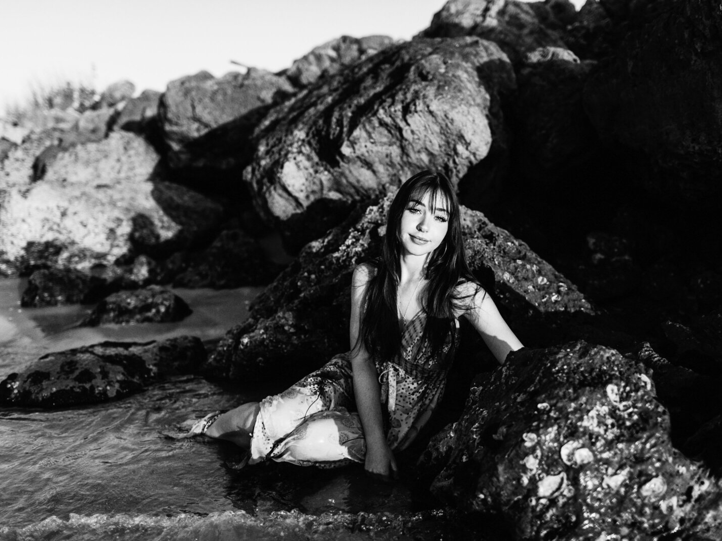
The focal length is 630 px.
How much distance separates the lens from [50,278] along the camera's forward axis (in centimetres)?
842

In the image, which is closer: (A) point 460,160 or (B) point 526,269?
(B) point 526,269

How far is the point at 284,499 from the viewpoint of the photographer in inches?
138

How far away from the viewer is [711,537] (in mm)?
2525

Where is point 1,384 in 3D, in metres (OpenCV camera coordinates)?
(-2.92, 0.93, 5.14)

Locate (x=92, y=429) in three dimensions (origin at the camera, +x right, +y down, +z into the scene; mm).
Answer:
(-1916, 1134, 4514)

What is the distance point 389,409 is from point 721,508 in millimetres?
1905

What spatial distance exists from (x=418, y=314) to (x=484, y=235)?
1.28m

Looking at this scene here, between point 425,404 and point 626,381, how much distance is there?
1.56 m

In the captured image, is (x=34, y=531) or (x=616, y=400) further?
(x=34, y=531)

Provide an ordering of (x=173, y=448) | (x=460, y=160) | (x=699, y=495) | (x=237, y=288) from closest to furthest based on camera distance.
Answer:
(x=699, y=495)
(x=173, y=448)
(x=460, y=160)
(x=237, y=288)

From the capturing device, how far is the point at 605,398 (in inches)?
103

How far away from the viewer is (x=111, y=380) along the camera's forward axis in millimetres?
5181

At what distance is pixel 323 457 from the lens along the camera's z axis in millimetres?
3709

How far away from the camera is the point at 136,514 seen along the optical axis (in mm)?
3325

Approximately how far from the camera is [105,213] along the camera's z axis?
408 inches

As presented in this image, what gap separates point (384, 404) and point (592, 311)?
6.05ft

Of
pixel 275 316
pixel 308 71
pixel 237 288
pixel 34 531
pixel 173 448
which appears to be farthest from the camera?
pixel 308 71

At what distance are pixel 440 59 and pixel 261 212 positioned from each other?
282 centimetres

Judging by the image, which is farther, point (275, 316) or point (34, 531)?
point (275, 316)

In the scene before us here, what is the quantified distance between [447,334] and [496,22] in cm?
709

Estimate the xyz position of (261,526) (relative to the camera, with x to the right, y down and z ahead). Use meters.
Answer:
(-0.51, 1.31, 3.23)

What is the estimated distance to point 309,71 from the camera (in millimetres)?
13030
